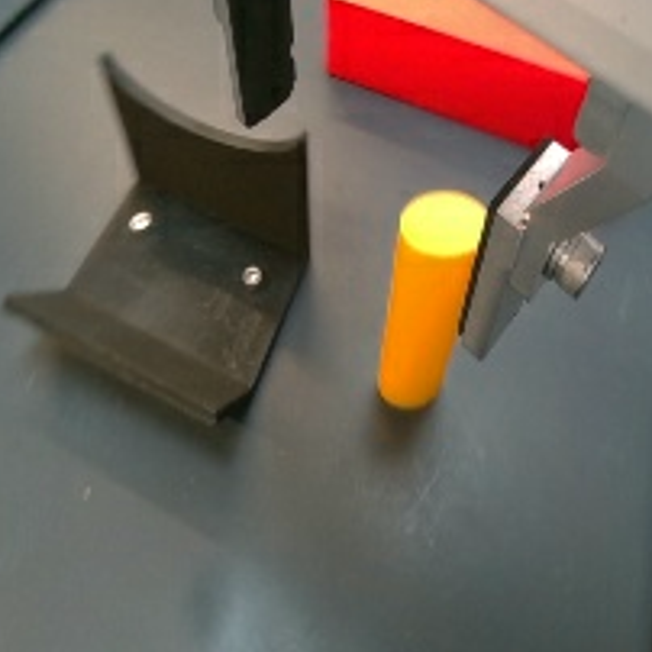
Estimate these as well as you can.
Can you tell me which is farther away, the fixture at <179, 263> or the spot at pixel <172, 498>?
the fixture at <179, 263>
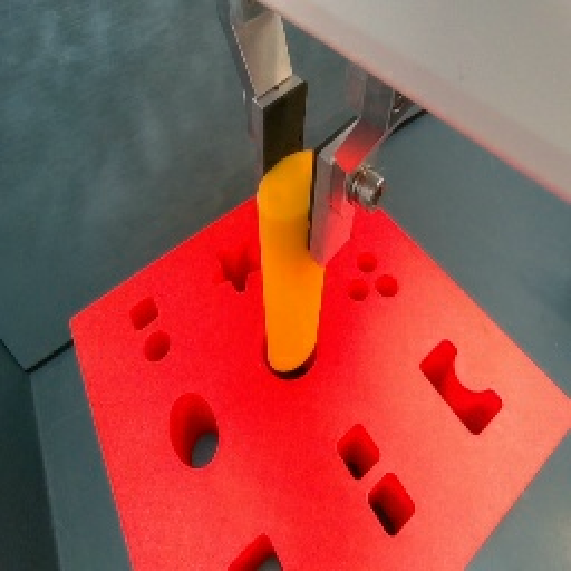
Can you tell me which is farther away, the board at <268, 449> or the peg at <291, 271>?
the board
